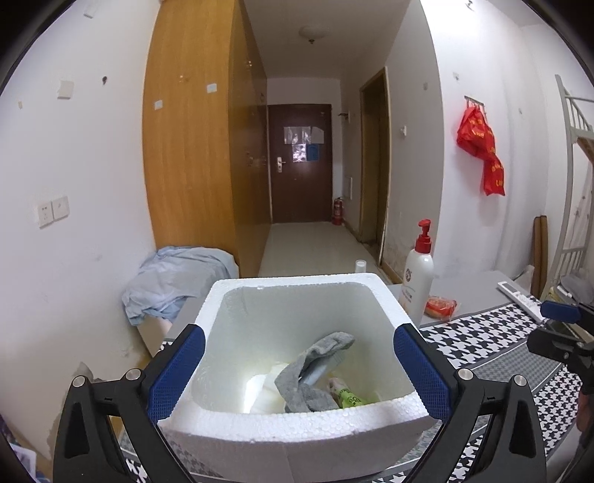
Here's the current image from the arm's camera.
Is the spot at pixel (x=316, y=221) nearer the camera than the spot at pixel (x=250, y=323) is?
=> No.
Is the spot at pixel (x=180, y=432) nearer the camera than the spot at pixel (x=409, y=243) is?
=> Yes.
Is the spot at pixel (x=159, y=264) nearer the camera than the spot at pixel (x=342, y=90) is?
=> Yes.
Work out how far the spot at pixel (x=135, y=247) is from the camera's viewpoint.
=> 1089 mm.
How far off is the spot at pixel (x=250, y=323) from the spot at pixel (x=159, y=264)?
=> 1206 mm.
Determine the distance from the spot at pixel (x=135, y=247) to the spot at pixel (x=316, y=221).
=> 3146 mm.
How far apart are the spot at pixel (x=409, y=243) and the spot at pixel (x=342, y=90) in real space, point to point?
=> 2907 mm.
